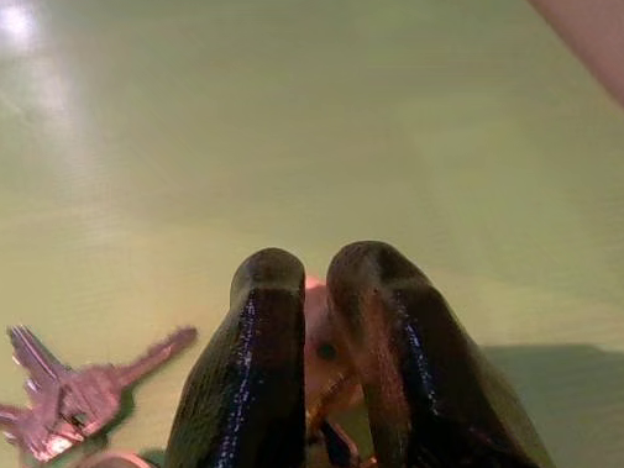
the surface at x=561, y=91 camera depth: 195 mm
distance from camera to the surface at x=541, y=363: 132 mm
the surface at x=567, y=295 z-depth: 143 mm
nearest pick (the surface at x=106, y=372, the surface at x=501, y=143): the surface at x=106, y=372
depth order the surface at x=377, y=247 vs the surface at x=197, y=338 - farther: the surface at x=197, y=338
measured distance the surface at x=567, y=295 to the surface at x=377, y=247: 77 mm
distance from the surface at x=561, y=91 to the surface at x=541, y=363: 115 mm
